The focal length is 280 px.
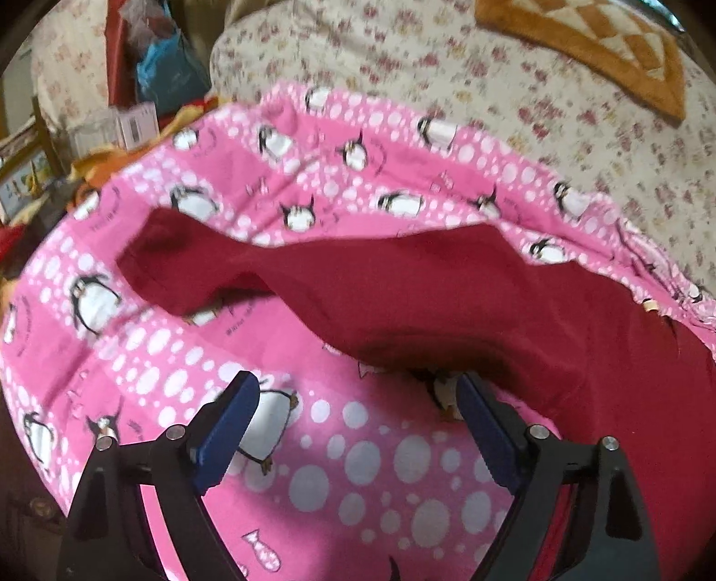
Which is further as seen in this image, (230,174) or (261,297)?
(230,174)

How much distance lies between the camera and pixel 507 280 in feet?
0.58

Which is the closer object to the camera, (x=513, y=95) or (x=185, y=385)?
(x=185, y=385)

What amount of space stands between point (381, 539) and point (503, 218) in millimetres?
352

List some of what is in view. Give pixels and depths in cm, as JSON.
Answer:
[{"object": "pink penguin blanket", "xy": [357, 471], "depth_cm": 11.5}]

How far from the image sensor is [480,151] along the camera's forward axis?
297mm

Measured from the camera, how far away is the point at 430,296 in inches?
7.02

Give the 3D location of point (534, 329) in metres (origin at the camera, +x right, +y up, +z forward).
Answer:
(0.110, -0.024, 0.149)

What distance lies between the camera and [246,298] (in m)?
0.20

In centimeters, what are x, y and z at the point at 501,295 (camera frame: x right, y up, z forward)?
(9.6, -0.3, 17.1)

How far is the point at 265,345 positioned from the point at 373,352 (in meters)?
0.07

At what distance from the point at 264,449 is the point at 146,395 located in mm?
95

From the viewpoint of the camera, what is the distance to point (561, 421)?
12.1cm

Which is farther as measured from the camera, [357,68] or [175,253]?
[357,68]

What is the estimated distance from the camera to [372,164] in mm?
349

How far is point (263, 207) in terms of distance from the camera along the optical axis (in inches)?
11.36

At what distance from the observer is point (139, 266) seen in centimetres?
18.4

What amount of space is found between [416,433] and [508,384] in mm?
60
